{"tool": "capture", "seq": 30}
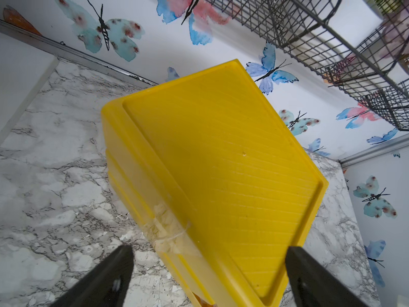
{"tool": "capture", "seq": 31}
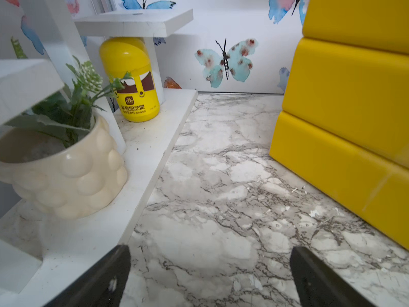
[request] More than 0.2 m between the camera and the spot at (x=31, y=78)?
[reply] no
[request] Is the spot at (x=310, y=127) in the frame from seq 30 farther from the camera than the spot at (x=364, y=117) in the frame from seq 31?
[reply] yes
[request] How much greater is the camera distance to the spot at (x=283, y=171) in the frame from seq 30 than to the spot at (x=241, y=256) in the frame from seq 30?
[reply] 0.057 m
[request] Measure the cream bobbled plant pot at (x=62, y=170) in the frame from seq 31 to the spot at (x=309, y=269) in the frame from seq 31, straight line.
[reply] 0.197 m
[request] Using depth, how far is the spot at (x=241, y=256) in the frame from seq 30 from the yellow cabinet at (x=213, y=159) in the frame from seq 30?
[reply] 0.080 m
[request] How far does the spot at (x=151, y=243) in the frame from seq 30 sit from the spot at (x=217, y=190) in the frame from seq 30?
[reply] 0.209 m
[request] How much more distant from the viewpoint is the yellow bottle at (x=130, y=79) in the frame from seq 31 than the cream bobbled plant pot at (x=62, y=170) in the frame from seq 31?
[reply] 0.126 m
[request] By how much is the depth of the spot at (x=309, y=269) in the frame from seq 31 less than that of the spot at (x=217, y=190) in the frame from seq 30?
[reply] 0.075 m
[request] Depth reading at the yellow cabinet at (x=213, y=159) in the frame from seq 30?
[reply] 0.161 m
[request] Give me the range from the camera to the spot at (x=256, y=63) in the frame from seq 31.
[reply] 0.432 m
